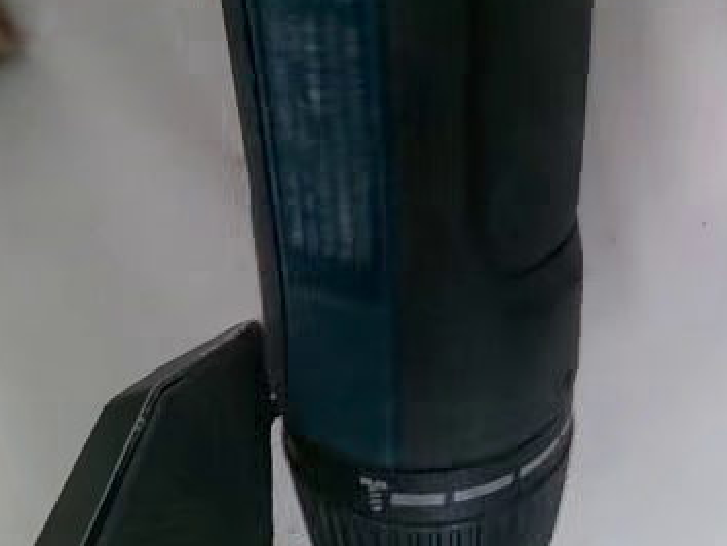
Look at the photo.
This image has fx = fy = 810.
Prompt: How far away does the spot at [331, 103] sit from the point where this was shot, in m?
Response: 0.071 m

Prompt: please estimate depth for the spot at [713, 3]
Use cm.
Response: 9.7 cm

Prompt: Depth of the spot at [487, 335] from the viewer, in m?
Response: 0.082 m

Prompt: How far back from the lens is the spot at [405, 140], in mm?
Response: 71 mm

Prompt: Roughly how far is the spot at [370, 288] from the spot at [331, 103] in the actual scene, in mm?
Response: 18 mm

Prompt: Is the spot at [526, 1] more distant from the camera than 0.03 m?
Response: yes

